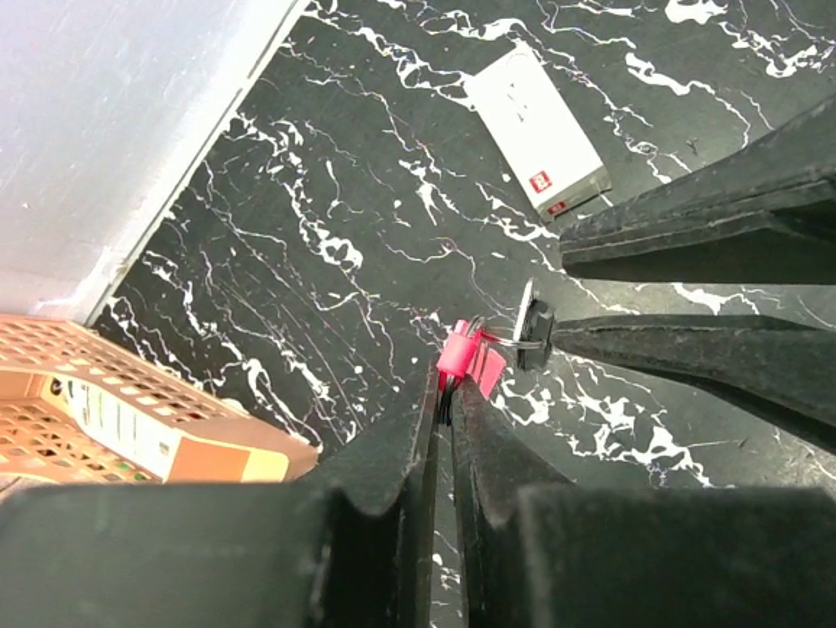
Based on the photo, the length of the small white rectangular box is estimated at 11.6 centimetres.
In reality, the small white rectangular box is 5.2 centimetres wide.
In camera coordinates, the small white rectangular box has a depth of 37.8 centimetres.
